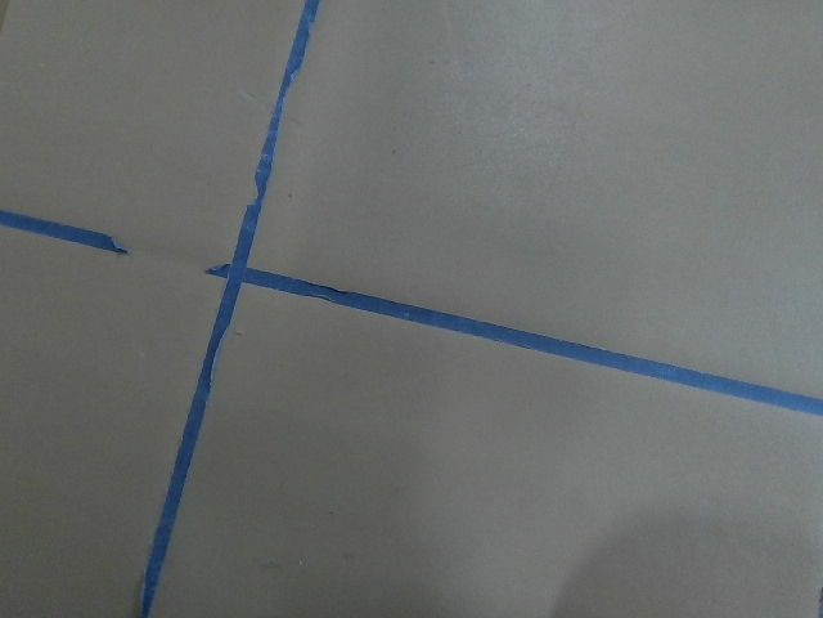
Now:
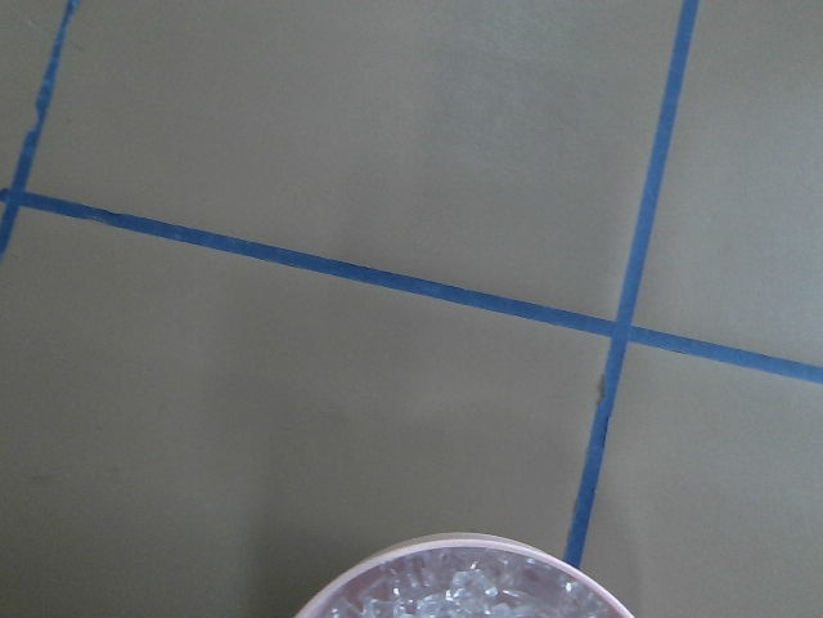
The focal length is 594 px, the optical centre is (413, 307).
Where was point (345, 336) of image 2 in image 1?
[581, 419]
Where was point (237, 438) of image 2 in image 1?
[473, 523]
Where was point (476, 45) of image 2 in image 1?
[703, 124]
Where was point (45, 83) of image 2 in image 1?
[265, 156]
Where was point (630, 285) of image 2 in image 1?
out of view
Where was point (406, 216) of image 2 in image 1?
[639, 296]
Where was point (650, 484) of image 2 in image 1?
out of view
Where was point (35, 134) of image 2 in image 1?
[255, 208]
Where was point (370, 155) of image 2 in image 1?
[601, 233]
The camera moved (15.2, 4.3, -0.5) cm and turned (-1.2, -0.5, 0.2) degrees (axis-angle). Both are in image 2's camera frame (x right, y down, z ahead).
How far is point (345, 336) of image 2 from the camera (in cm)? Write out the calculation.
Match in image 1: (581, 419)
Lens distortion: small
With the camera's turn undone = (581, 419) rotated by (1.2, 0.5, -0.2) degrees = (586, 406)
Disparity in x = 586 - 345 = 241 px
Pixels from centre = 586 - 413 = 173 px
Depth = (focal length × move right - pixels from centre × move ahead) / disparity = (594 × 15.2 - 173 × (-0.5)) / 241 = (9028.8 - (-86.5)) / 241 = 9115.3 / 241 = 37.8 cm
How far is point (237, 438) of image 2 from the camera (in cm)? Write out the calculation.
Match in image 1: (473, 523)
Lens distortion: small
With the camera's turn undone = (473, 523) rotated by (1.2, 0.5, -0.2) degrees = (479, 509)
Disparity in x = 479 - 237 = 242 px
Pixels from centre = 479 - 413 = 66 px
Depth = (focal length × move right - pixels from centre × move ahead) / disparity = (594 × 15.2 - 66 × (-0.5)) / 242 = (9028.8 - (-33)) / 242 = 9061.8 / 242 = 37.4 cm
